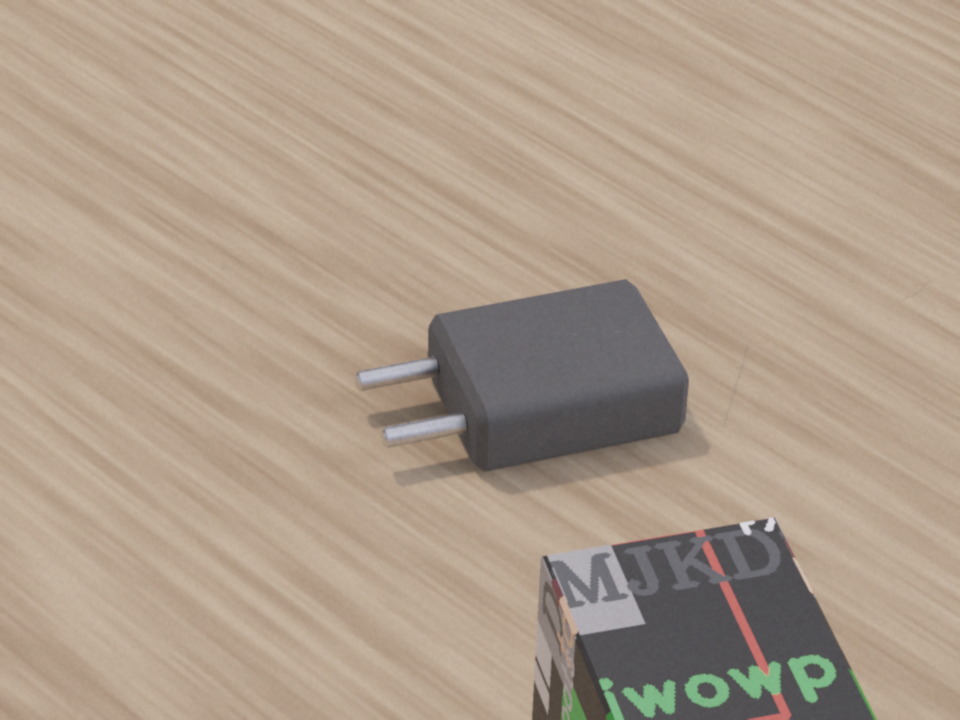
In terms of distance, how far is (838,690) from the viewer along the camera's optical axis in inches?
18.71

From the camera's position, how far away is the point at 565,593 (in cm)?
49.0

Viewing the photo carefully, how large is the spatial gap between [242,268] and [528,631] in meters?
0.13

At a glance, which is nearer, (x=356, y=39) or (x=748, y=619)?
(x=748, y=619)

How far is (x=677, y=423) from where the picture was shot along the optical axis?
0.65 metres

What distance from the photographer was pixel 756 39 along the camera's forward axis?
0.77 m

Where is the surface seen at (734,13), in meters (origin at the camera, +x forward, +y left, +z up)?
(0.777, -0.065, 0.088)

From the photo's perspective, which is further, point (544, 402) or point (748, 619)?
point (544, 402)

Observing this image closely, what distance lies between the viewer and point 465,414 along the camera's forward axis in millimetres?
638

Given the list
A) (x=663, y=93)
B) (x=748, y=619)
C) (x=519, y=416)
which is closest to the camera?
(x=748, y=619)

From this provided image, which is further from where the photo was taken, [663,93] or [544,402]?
[663,93]

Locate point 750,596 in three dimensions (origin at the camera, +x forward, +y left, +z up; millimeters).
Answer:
(491, -43, -38)

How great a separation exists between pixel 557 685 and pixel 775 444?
162 mm

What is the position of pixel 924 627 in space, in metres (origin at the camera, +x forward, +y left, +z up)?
(0.608, -0.088, -0.053)

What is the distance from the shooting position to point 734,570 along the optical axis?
19.51 inches

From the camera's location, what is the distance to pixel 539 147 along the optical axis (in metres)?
0.73

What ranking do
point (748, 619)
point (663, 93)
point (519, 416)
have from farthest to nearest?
point (663, 93), point (519, 416), point (748, 619)

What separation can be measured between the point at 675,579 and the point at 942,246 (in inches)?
9.14

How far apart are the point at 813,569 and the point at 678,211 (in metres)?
0.12

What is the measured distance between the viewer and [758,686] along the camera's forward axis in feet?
1.56

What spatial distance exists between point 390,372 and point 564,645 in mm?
166

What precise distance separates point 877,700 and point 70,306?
8.03 inches

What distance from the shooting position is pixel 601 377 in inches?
25.10
